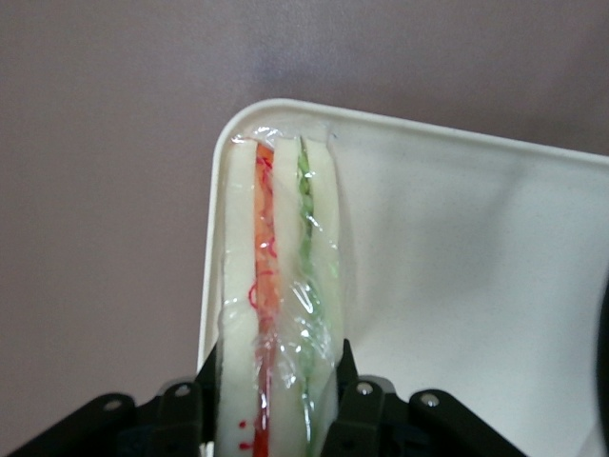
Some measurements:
Prompt: What's the left-right, up-down, front-back correction to get the jaws on the wrapped wedge located at <276, 305>?
Response: Looks like 1 mm to the left, 30 mm up and 23 mm back.

